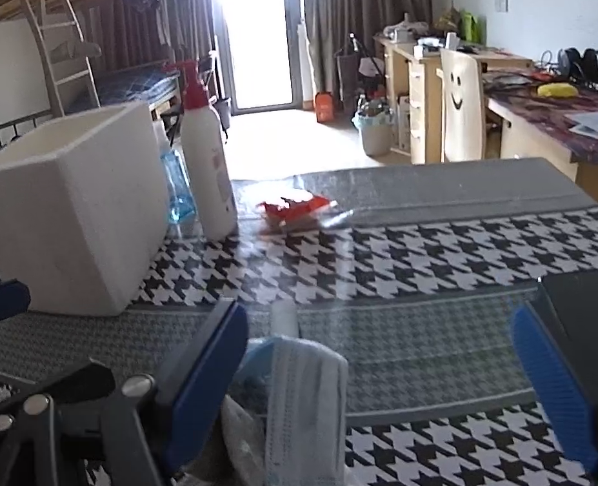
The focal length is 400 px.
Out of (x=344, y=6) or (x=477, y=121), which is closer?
(x=477, y=121)

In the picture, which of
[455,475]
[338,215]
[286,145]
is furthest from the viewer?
[286,145]

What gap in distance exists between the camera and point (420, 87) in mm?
1709

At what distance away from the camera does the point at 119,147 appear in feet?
1.153

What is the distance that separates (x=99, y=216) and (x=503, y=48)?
2227 millimetres

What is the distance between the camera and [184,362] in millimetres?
94

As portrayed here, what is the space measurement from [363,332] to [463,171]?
0.330m

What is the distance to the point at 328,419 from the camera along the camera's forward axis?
0.201 metres

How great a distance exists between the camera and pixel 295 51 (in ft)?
11.775

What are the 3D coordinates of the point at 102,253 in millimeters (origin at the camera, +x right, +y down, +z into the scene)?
(-177, 14, 324)

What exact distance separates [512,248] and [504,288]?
0.214ft

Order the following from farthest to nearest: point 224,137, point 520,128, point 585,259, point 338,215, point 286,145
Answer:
point 224,137
point 286,145
point 520,128
point 338,215
point 585,259

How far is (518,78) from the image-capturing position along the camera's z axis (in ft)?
3.393

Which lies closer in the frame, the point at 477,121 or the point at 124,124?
the point at 124,124

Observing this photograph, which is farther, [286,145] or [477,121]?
[286,145]

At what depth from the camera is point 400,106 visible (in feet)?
7.892

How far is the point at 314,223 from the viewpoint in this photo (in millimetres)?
448

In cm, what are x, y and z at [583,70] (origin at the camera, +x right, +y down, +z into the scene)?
(85.2, -52.1, 89.0)

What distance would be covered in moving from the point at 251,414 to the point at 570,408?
0.721 ft

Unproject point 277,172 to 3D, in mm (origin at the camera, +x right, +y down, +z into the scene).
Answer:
(-144, -454, 2564)

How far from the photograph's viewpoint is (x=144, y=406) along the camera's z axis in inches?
3.05

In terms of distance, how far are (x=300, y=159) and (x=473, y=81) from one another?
1.836 meters

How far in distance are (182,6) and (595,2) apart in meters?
3.471
